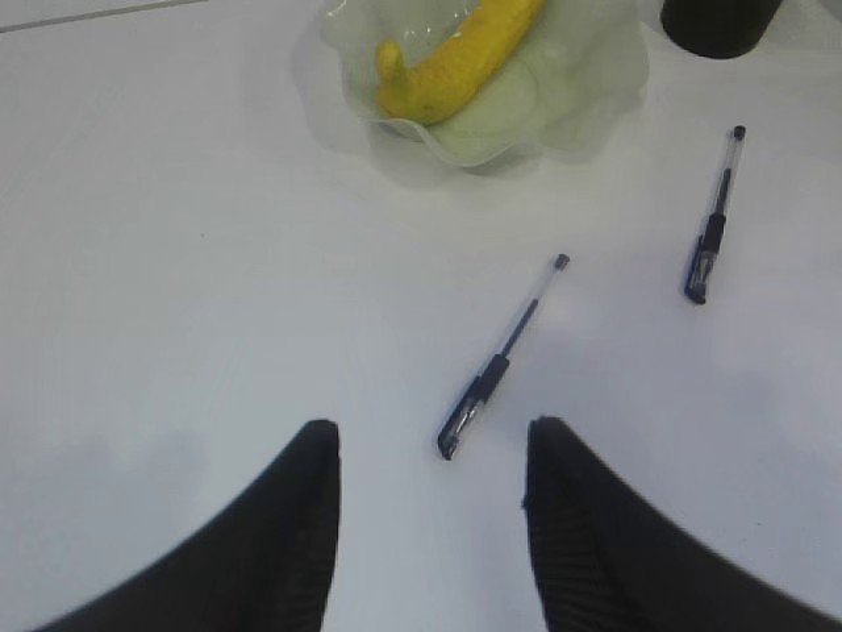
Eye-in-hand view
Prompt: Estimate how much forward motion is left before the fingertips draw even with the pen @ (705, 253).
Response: About 29.3 centimetres along the axis.

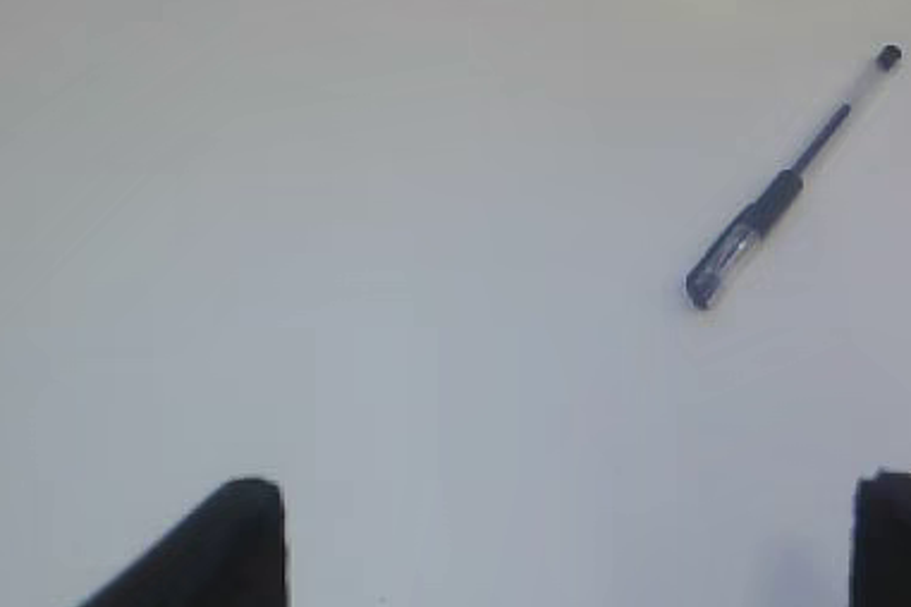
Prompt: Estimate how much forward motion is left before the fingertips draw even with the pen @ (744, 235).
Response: About 29.3 centimetres along the axis.

